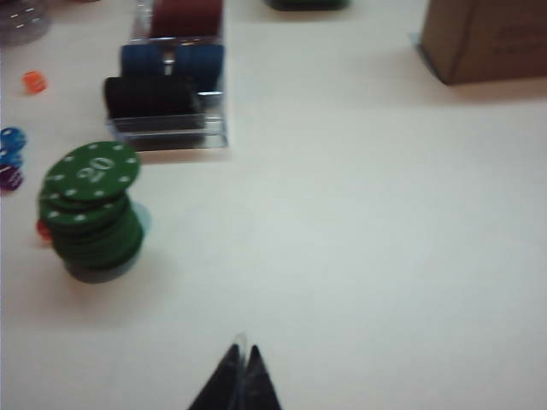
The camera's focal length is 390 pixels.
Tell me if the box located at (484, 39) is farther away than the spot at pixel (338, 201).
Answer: Yes.
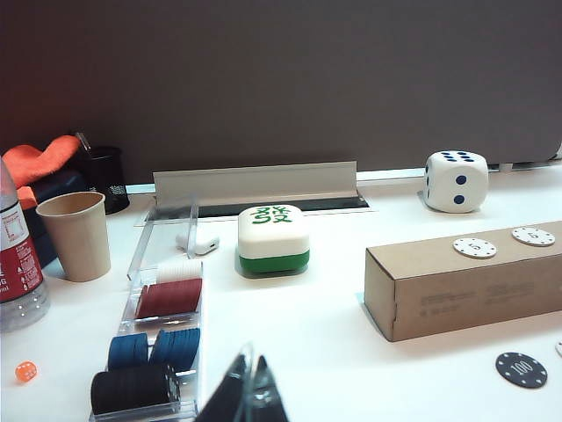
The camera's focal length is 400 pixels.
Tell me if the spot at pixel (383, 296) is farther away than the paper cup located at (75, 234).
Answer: No.
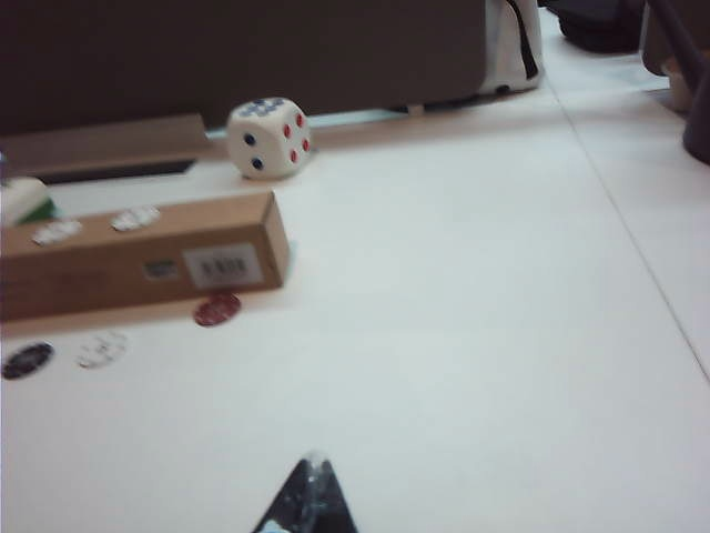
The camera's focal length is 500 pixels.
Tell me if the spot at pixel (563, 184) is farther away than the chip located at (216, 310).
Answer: Yes.
